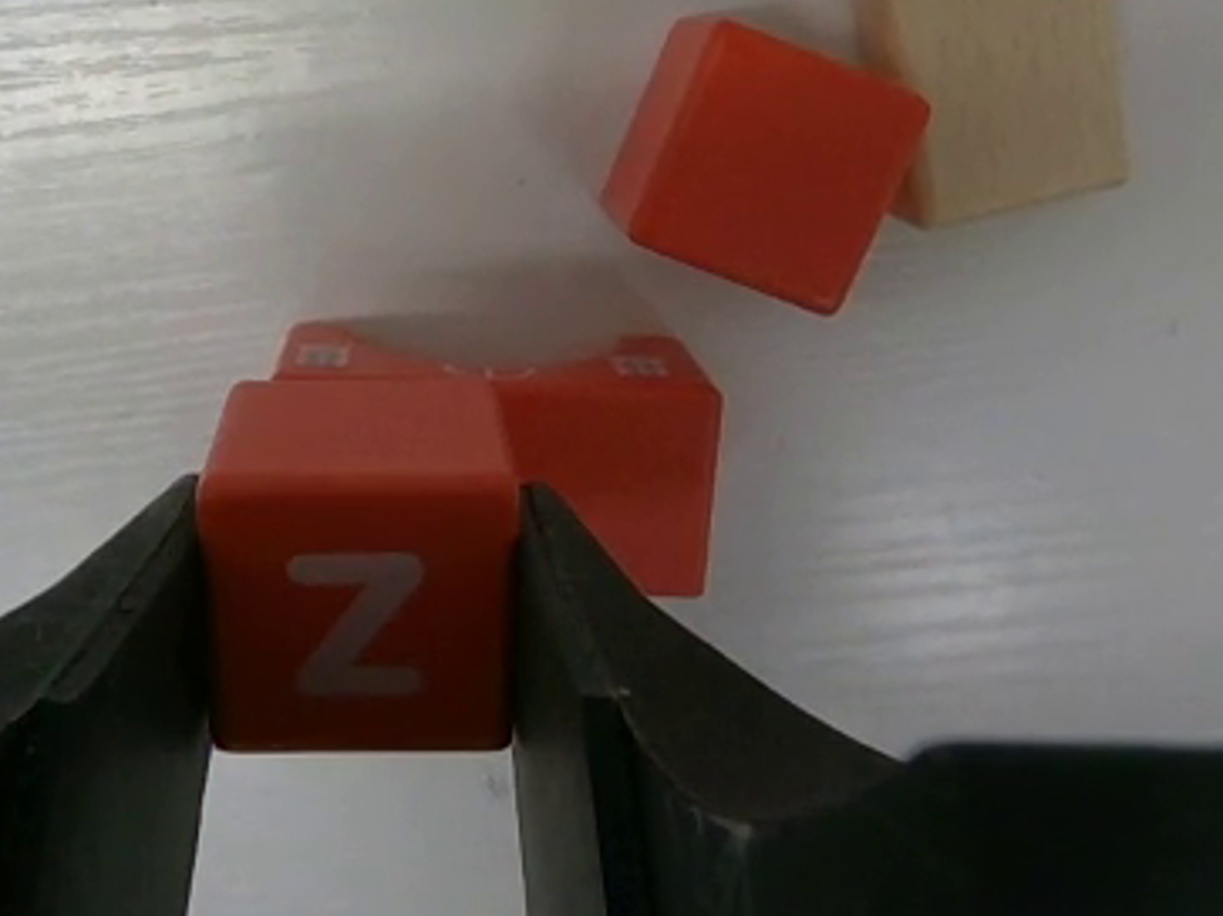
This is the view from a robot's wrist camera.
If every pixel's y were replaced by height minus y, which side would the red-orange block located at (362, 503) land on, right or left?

Left.

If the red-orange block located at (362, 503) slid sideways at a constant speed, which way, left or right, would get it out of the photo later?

Right.

